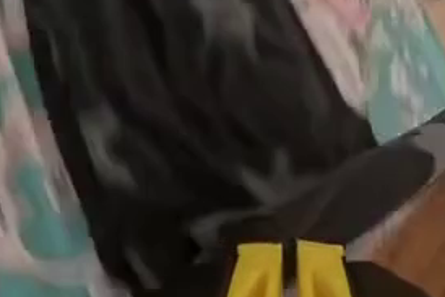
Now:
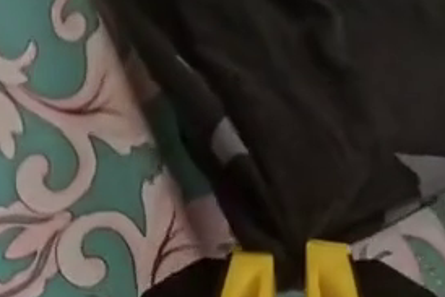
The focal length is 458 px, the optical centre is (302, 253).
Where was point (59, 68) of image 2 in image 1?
out of view
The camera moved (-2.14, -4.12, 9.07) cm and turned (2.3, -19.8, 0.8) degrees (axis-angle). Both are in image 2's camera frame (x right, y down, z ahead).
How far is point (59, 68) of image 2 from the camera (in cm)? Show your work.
Same point in image 1: out of view, so can't triangulate
Estimated depth ≈ 13.5 cm
